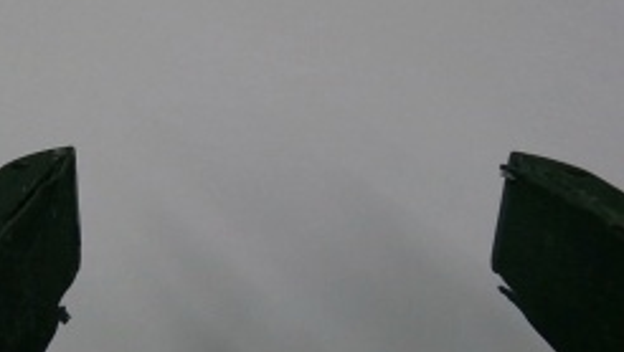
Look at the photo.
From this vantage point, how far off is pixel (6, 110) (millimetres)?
That's 221 millimetres.
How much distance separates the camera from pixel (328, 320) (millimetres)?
Roughly 174 millimetres from the viewpoint.
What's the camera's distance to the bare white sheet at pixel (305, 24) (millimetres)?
Approximately 263 millimetres.
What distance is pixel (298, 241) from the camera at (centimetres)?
The camera is 19.1 centimetres from pixel (298, 241).
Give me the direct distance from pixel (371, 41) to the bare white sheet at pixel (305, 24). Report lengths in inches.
roughly 1.3 inches
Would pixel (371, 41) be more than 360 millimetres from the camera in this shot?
No
